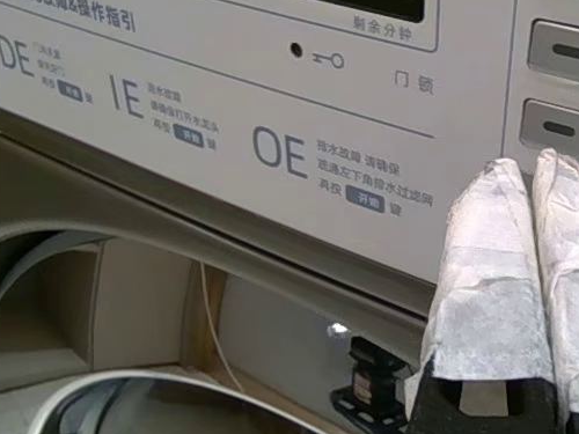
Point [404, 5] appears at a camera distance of 162 millimeters.
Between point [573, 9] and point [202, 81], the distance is 107 millimeters.
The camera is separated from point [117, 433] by 481 millimeters.
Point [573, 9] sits 136 millimeters from the camera.
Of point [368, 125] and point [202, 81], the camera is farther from point [202, 81].
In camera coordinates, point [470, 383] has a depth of 87 millimeters.
